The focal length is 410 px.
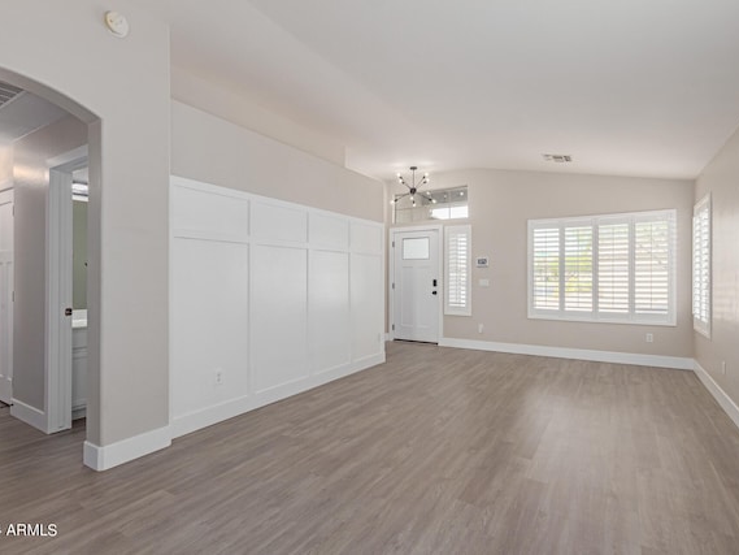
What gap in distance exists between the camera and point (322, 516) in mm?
2200

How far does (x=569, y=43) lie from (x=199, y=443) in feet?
12.5

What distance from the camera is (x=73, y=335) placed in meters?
3.74

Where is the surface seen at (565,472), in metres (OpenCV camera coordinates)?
(1.30, 1.29, 2.66)

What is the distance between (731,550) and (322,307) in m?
3.86

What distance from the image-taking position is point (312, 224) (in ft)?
15.4

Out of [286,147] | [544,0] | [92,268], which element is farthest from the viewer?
[286,147]

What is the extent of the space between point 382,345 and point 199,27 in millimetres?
4389

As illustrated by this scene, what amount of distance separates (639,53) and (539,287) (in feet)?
14.6

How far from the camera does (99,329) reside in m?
2.74

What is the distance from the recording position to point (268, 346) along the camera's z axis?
4108 mm

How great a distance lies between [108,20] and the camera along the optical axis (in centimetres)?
270

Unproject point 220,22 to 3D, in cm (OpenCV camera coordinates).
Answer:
(-111, -190, 308)

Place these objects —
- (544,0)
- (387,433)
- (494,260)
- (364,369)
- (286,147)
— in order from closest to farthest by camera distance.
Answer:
(544,0), (387,433), (286,147), (364,369), (494,260)

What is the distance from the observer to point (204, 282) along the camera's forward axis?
3496 mm

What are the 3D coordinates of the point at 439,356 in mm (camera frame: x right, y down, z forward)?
(1130, 1270, 6507)

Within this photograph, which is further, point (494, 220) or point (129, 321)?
point (494, 220)

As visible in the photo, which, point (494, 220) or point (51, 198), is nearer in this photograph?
point (51, 198)

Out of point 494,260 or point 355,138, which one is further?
point 494,260

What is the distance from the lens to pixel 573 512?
7.23ft

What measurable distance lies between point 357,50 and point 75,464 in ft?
11.8

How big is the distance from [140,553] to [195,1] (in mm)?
3306

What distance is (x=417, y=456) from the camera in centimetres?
292
